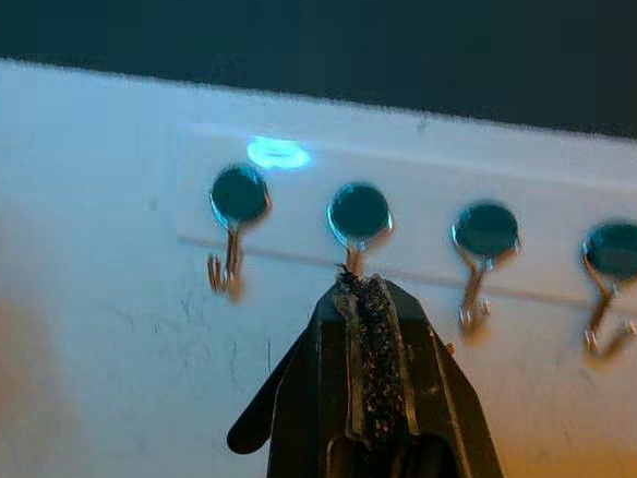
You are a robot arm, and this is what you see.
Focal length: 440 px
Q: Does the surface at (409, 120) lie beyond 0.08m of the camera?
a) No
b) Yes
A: b
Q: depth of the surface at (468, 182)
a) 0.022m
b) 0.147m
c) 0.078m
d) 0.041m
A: b
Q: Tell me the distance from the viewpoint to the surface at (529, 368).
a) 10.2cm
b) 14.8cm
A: b
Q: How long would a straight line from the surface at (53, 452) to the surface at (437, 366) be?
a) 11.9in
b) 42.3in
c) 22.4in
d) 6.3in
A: d
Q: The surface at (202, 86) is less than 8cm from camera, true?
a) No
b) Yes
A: a
